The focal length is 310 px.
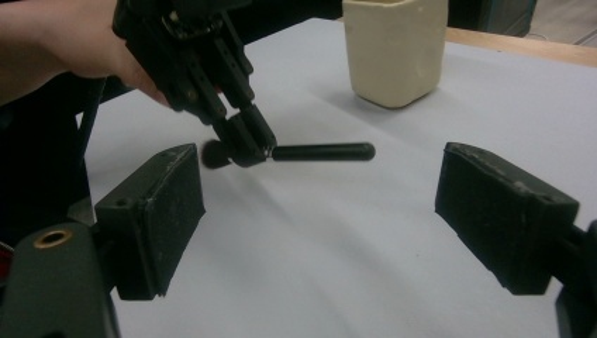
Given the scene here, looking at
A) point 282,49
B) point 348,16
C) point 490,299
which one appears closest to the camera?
point 490,299

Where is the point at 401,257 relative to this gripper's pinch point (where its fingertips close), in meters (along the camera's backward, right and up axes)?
(-0.088, 0.059, -0.051)

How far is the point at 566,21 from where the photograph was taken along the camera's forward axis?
75.13 inches

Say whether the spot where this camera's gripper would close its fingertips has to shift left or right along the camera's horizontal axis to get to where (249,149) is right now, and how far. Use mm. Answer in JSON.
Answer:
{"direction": "left", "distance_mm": 42}

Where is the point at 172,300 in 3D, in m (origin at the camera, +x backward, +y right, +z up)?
(-0.211, -0.087, -0.091)

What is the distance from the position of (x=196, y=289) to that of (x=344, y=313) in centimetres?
10.4

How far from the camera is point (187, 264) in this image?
0.23 m

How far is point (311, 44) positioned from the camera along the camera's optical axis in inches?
21.41

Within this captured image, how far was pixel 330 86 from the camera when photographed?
0.41 metres

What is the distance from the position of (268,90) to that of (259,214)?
232mm

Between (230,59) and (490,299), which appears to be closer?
(490,299)

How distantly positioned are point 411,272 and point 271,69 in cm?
39.3

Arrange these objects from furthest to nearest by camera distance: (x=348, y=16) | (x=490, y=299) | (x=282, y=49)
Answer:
1. (x=282, y=49)
2. (x=348, y=16)
3. (x=490, y=299)

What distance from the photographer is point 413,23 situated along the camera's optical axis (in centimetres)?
27.4

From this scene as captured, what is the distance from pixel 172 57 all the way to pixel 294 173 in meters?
0.14

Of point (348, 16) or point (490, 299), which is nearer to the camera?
point (490, 299)

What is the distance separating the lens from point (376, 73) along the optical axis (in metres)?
0.32

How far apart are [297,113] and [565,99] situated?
26.7 cm

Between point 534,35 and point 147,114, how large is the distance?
2.30 m

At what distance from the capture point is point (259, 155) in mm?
218

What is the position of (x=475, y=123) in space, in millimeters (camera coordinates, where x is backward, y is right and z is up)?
(-289, 168, 43)

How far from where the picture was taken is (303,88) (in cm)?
42.0

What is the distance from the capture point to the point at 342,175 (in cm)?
27.2

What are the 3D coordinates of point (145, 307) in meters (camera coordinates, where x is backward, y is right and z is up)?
(-0.210, -0.105, -0.096)

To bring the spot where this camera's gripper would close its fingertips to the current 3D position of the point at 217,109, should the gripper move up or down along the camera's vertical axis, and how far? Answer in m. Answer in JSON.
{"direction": "up", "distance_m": 0.046}

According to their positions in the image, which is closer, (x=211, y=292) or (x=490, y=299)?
(x=490, y=299)

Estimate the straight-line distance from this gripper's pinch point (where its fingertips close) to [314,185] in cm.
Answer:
15.7
